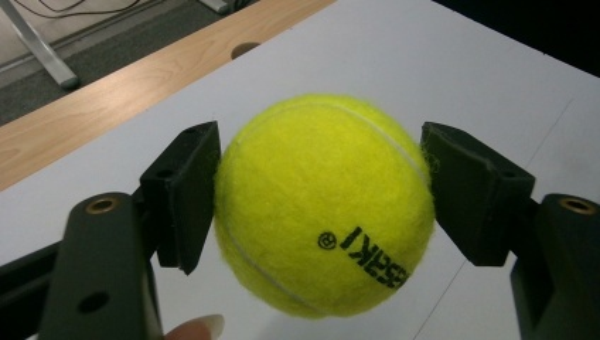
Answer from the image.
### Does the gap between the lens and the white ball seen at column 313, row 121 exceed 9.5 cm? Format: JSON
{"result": null}

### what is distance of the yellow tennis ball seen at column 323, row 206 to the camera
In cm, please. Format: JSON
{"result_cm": 7}

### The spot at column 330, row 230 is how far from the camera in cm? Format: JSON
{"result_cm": 7}

